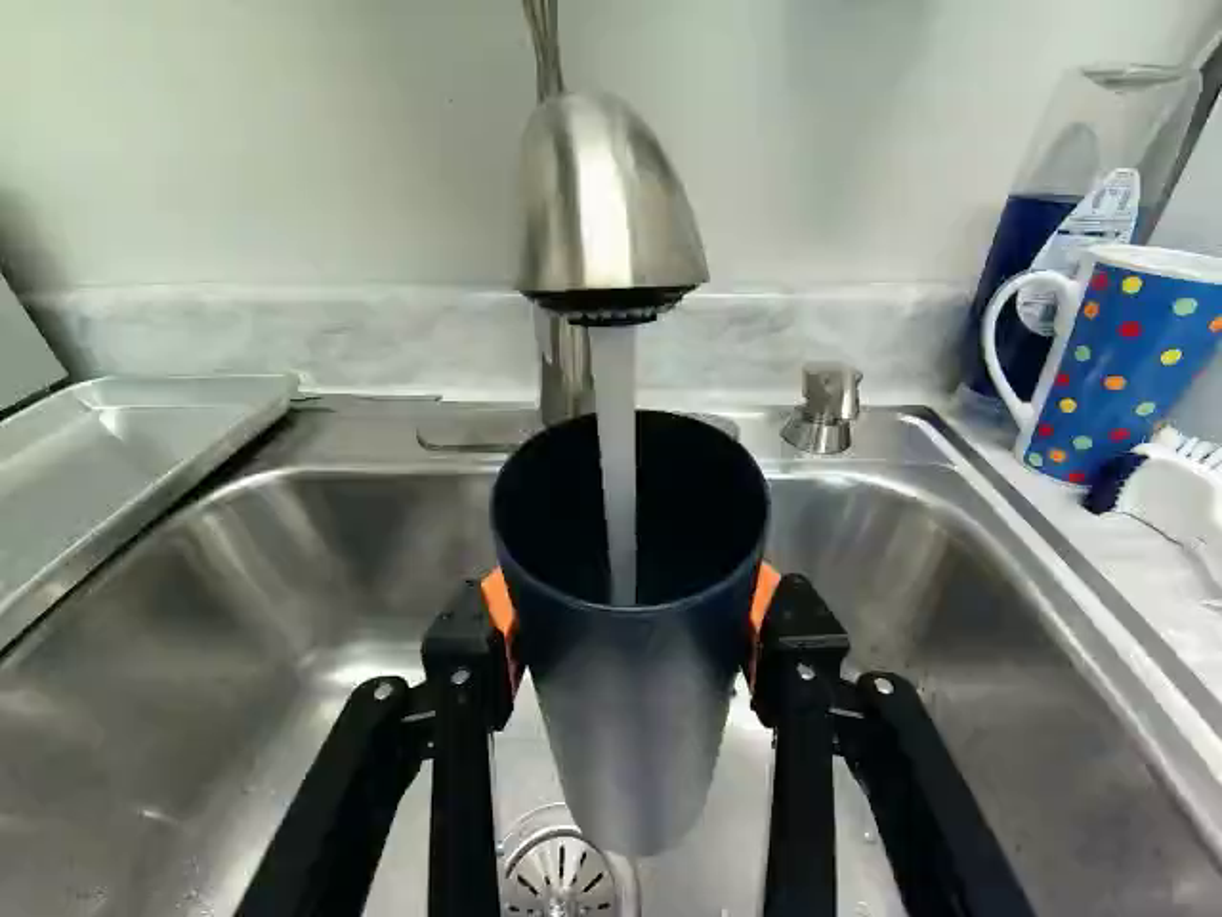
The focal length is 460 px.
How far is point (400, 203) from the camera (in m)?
0.377
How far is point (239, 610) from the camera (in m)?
0.341
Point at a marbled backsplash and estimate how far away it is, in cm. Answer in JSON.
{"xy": [451, 342], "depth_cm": 41.8}
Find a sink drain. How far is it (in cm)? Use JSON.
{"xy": [554, 874], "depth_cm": 32.5}
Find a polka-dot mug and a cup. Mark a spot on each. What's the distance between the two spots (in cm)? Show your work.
Polka-dot mug: at (1138, 314), depth ~ 25.0 cm
Cup: at (621, 734), depth ~ 11.2 cm
Offset in the image plane ~ 33.1 cm
Depth offset = 25.0 - 11.2 = 13.8 cm
Straight-line distance = sqrt(offset in the image plane**2 + depth offset**2) = sqrt(33.1**2 + 13.8**2) = 35.9 cm
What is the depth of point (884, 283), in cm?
40.0
